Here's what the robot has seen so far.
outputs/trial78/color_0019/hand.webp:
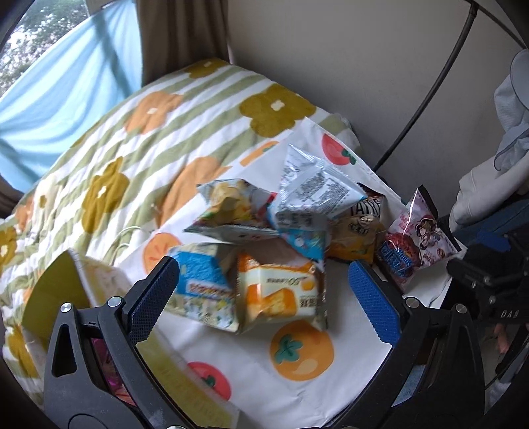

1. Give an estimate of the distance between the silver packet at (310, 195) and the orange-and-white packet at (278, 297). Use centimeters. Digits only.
11.9
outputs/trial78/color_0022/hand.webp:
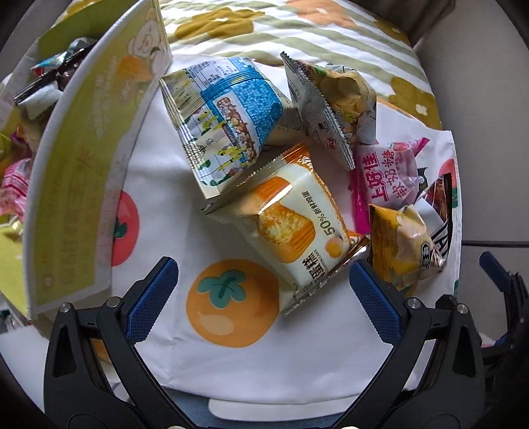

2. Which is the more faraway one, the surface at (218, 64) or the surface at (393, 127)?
surface at (393, 127)
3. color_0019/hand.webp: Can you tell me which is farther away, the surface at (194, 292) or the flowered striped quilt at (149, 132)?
flowered striped quilt at (149, 132)
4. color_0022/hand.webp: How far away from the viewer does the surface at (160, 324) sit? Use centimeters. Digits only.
15.5
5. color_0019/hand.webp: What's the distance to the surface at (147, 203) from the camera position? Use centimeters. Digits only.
51.9
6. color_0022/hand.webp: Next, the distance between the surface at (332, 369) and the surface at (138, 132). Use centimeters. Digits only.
35.3
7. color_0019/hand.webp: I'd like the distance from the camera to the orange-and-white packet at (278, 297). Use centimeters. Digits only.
21.0
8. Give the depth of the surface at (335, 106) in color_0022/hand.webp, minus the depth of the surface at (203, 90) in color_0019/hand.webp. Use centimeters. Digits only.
-64.0
